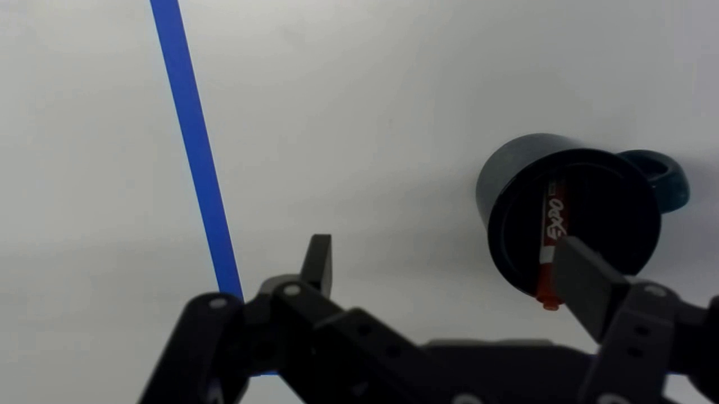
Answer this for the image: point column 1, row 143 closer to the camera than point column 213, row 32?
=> no
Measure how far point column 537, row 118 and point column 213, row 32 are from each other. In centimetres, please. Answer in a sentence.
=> A straight line from point column 537, row 118 to point column 213, row 32 would be 26.6 centimetres long.
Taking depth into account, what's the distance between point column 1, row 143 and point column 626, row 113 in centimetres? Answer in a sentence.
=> Point column 626, row 113 lies at a distance from point column 1, row 143 of about 54.3 centimetres.
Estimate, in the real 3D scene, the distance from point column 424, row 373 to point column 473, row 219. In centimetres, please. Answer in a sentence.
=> The 3D distance between point column 424, row 373 and point column 473, row 219 comes to 29.7 centimetres.
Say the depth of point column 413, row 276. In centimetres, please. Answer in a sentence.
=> In this image, the depth of point column 413, row 276 is roughly 38.6 centimetres.
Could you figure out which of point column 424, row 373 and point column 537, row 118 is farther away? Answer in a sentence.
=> Of the pair point column 424, row 373 and point column 537, row 118, the one farther out is point column 537, row 118.
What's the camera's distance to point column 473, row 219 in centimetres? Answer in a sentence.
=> Point column 473, row 219 lies at roughly 36.0 centimetres from the camera.
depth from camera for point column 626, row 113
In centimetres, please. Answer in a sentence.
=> Relative to the camera, point column 626, row 113 sits at a depth of 31.5 centimetres.
